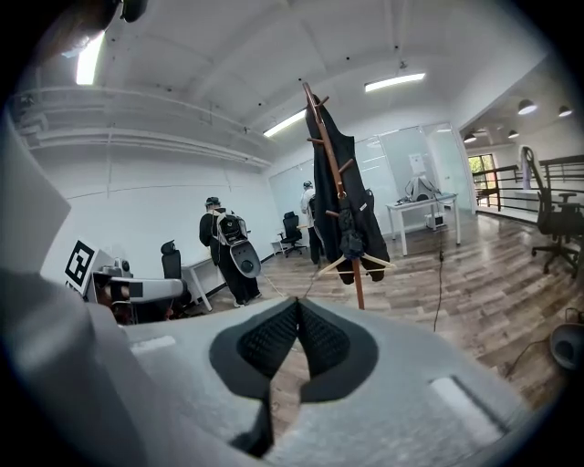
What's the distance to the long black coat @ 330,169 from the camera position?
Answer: 0.69 meters.
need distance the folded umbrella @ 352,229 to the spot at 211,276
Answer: 2.78 meters.
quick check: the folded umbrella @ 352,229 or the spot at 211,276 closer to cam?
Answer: The folded umbrella @ 352,229.
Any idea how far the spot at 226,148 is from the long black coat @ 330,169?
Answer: 3.10 meters.
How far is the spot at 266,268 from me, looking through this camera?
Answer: 3.21 meters.
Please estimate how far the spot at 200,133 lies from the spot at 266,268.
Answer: 3.44 meters.
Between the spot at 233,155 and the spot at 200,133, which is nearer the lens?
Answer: The spot at 200,133.
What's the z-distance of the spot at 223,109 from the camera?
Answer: 2.38 meters.
